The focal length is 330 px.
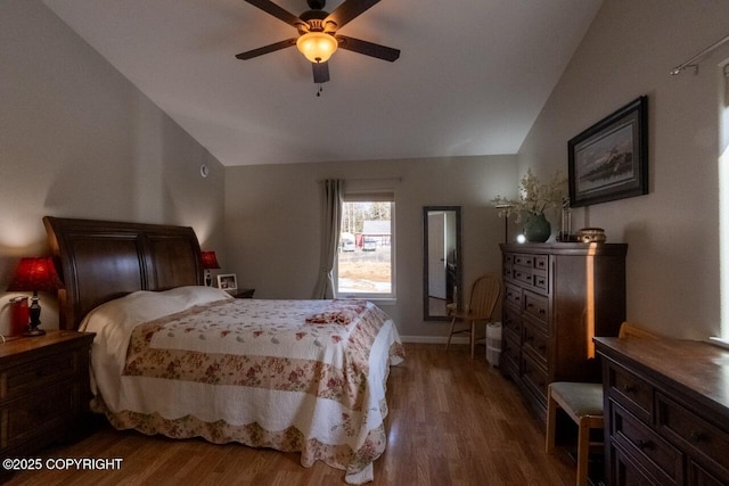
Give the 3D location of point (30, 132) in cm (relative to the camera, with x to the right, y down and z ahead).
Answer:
(-238, -79, 237)

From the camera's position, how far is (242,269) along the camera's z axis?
481 cm

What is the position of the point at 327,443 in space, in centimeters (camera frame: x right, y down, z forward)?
(-22, 121, 202)

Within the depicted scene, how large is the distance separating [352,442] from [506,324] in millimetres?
2030

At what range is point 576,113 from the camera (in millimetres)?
2770

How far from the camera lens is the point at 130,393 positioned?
7.53 ft

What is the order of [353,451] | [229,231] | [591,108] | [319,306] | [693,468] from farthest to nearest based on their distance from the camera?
[229,231]
[319,306]
[591,108]
[353,451]
[693,468]

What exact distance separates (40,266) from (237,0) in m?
2.23

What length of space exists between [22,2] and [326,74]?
2157 mm

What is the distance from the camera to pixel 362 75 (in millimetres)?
2984

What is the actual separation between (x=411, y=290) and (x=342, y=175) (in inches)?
72.1

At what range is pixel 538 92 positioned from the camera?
321cm

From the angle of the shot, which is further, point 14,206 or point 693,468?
point 14,206

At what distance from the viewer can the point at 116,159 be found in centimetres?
308

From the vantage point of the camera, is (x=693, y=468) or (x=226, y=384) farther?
(x=226, y=384)

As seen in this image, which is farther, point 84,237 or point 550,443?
point 84,237

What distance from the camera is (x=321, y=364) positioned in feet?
6.87

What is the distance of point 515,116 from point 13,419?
4.60 metres

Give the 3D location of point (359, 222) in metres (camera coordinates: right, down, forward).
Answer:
(-0.07, -0.29, 4.69)

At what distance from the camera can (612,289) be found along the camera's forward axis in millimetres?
2137

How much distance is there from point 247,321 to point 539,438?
2.22m

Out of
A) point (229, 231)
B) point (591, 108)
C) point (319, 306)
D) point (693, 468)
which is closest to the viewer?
point (693, 468)

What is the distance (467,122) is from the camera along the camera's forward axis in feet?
12.0
